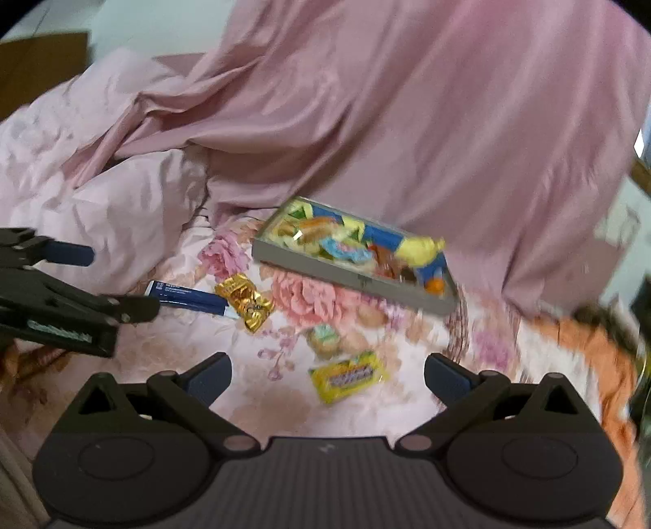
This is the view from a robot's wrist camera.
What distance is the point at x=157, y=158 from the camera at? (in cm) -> 38.7 centimetres
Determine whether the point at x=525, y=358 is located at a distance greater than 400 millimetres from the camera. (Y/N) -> Y
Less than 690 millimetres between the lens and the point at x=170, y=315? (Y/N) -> Y
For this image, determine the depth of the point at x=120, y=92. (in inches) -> 18.8 inches
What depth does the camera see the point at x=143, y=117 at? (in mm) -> 448 millimetres
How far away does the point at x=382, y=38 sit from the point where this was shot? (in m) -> 0.416 metres
